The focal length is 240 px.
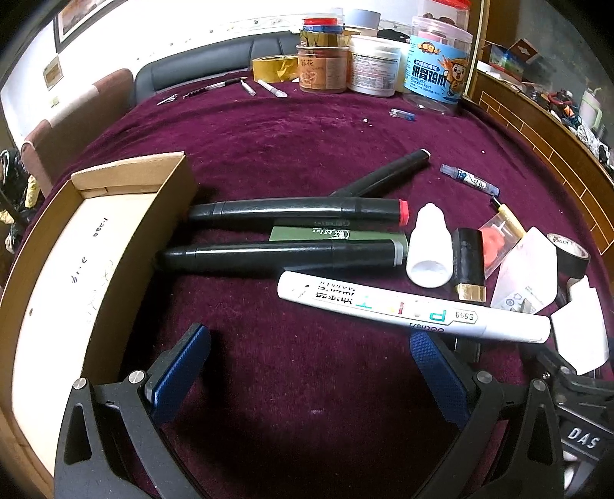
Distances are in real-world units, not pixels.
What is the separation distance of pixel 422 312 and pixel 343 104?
0.968 feet

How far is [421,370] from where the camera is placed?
90 mm

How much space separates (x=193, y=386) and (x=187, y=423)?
0.021 m

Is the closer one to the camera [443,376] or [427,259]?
[443,376]

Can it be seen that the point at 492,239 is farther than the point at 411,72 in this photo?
No

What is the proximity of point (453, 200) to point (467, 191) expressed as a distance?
0.099 ft

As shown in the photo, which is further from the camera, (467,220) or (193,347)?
(467,220)

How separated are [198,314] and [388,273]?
0.356ft

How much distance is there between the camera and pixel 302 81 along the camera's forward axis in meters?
0.300

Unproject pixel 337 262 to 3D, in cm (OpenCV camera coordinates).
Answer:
(1.5, 0.2, 11.8)

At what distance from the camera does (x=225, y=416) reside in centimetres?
8.8

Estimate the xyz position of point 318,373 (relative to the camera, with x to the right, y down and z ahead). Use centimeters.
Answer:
(0.5, 5.3, 10.1)

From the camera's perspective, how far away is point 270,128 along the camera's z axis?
0.751 ft

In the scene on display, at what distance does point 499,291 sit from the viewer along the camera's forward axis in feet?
0.375

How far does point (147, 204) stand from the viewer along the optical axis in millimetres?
165

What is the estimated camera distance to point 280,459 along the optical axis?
0.077 meters

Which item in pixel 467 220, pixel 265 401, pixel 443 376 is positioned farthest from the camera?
pixel 467 220

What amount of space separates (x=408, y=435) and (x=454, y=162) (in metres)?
0.246

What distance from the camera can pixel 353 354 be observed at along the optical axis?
10.6 cm

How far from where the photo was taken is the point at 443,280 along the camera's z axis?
11.0 cm

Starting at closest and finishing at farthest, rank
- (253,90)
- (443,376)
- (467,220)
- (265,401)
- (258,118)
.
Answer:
(443,376)
(265,401)
(467,220)
(258,118)
(253,90)

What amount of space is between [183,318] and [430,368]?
0.411 feet

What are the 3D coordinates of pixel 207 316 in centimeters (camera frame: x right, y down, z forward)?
(-5.4, 3.1, 11.6)
